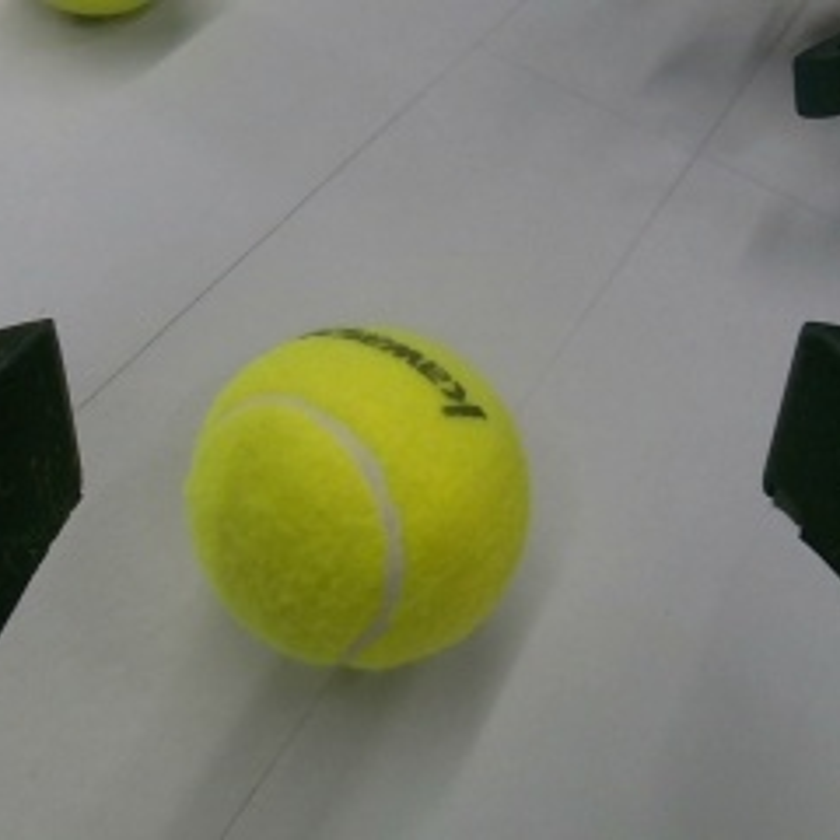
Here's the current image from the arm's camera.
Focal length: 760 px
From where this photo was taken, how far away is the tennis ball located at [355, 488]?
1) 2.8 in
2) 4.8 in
2
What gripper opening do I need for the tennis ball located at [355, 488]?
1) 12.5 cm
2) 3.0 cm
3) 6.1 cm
3
